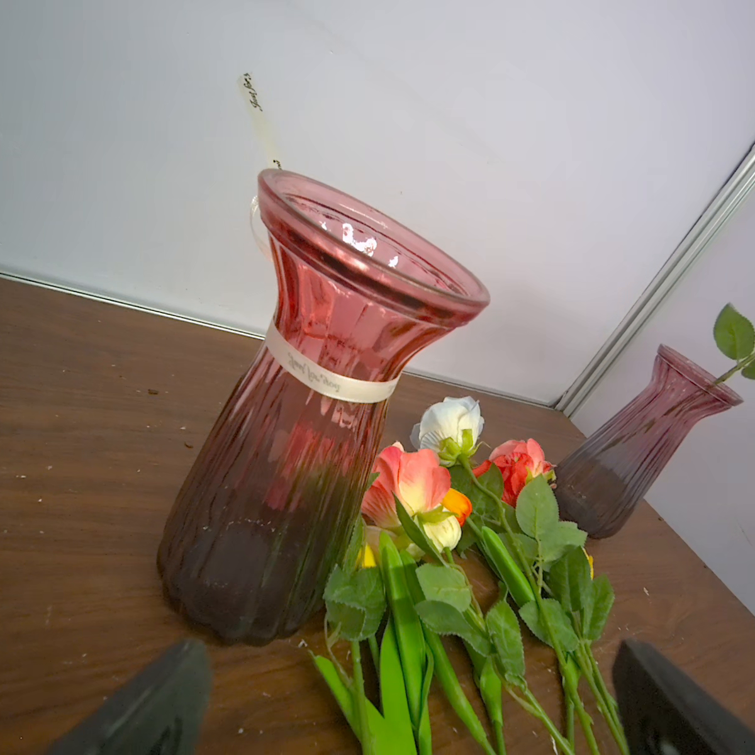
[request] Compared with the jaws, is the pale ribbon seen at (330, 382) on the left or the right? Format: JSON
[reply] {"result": "left"}
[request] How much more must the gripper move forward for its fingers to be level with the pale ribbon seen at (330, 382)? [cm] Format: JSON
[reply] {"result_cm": 9.3}
